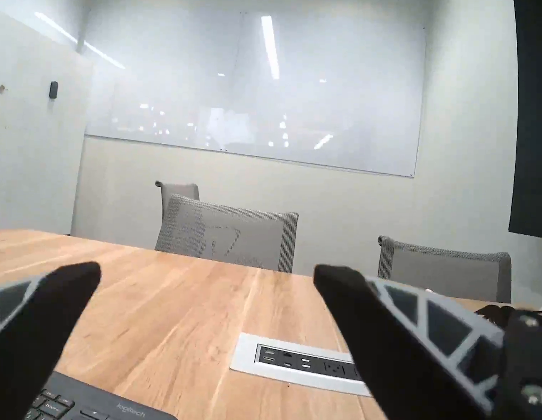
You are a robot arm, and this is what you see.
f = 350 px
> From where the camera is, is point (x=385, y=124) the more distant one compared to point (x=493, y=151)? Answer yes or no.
Yes
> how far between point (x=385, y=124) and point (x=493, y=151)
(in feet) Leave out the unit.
3.7
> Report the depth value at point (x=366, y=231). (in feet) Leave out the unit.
9.1
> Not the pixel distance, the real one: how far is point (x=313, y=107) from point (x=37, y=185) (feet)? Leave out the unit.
7.3
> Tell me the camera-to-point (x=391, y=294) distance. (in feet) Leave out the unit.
0.3
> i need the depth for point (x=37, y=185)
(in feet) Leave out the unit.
7.3
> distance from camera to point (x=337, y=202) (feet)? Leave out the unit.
9.2
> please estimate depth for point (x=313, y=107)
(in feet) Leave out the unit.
9.1
